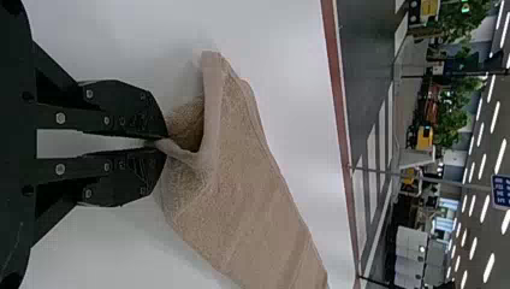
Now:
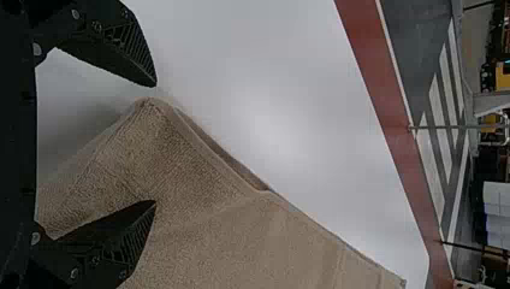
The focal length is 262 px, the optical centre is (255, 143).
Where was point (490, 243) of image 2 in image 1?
[396, 282]
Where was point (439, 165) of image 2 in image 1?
[367, 205]
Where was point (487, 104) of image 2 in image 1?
[409, 158]
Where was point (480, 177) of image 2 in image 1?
[396, 222]
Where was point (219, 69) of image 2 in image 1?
[242, 60]
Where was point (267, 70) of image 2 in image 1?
[273, 73]
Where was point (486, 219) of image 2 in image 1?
[396, 260]
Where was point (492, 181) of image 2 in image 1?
[405, 226]
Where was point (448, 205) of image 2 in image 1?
[368, 243]
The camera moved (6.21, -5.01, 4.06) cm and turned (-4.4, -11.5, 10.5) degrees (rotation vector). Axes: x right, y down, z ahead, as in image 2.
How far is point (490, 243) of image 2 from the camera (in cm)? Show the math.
In image 1: (396, 282)
Lens distortion: small
Corrected for the turn = (396, 282) rotated by (4.4, 11.5, -10.5) degrees = (491, 240)
Parallax in y = 240 - 243 = -3 px, too small to triangulate
Depth by eye ~ 695.2 cm
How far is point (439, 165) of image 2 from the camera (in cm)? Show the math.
In image 1: (367, 205)
Lens distortion: small
Corrected for the turn = (367, 205) rotated by (4.4, 11.5, -10.5) degrees = (443, 162)
Parallax in x = 443 - 439 = 4 px, too small to triangulate
Depth by eye ~ 437.8 cm
